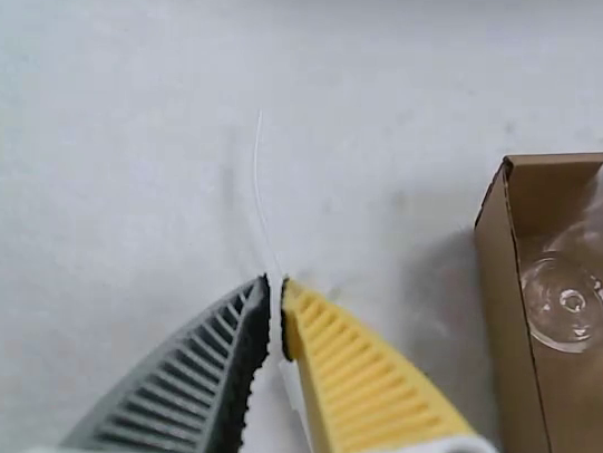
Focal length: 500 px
(1) Give me the depth of the box at (508, 317).
Solution: Around 17.0 cm.
(2) farther from camera: the spot at pixel (469, 280) than the spot at pixel (133, 415)? Answer yes or no.
Solution: Yes.
(3) If you measured straight from the spot at pixel (18, 235) to the box at (508, 317) with a ruler, what would you get?
Solution: Around 19.8 cm.
(4) Next, the distance between the spot at pixel (523, 82) and the spot at pixel (276, 397).
Solution: Around 18.6 cm.
(5) Depth-wise, the spot at pixel (9, 210) or the spot at pixel (276, 397): which comes first?
Solution: The spot at pixel (276, 397).
